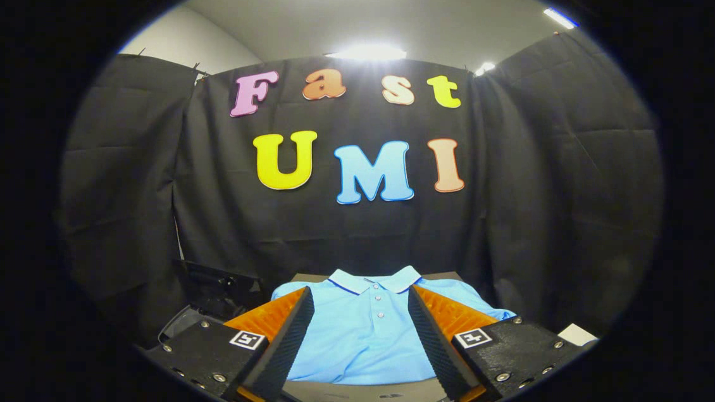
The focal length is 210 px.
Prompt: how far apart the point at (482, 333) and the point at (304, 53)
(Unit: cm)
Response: 317.8 centimeters

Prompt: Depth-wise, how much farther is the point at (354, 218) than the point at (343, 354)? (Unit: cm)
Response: 76.6 centimeters

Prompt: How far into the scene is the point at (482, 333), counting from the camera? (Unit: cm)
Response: 6.2 centimeters

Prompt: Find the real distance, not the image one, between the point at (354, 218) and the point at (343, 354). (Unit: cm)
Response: 77.5 centimeters

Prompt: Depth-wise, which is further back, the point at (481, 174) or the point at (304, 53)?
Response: The point at (304, 53)

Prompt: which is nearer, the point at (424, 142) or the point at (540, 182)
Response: The point at (540, 182)

